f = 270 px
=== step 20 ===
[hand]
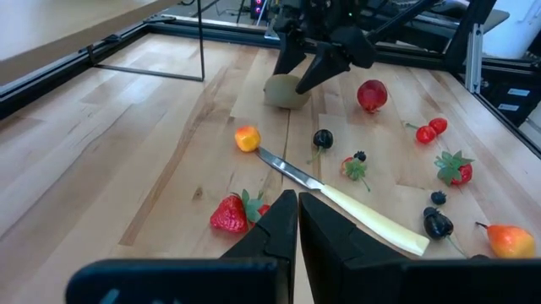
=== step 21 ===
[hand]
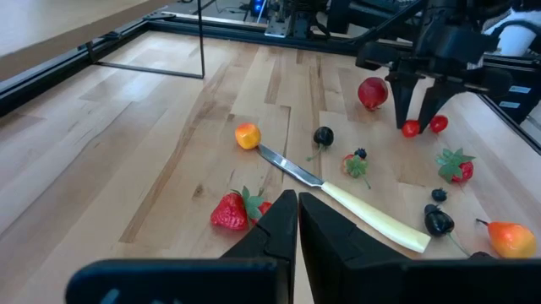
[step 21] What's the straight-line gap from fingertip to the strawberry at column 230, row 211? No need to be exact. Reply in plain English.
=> The distance from the fingertips to the strawberry at column 230, row 211 is 14 centimeters.
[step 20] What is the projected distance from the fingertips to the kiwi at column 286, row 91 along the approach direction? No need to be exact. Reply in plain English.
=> The gripper's remaining advance to be level with the kiwi at column 286, row 91 is 32 centimeters.
